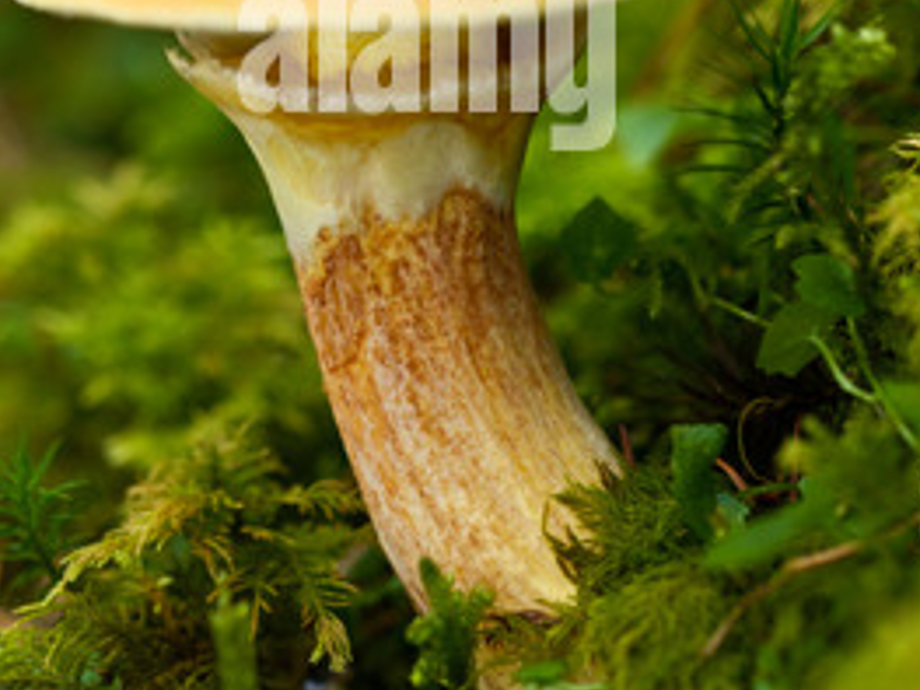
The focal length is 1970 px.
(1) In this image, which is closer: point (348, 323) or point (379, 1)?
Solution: point (379, 1)
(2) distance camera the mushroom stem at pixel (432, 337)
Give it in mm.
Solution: 198 mm
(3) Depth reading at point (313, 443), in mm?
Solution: 260 mm
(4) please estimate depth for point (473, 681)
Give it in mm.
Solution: 188 mm
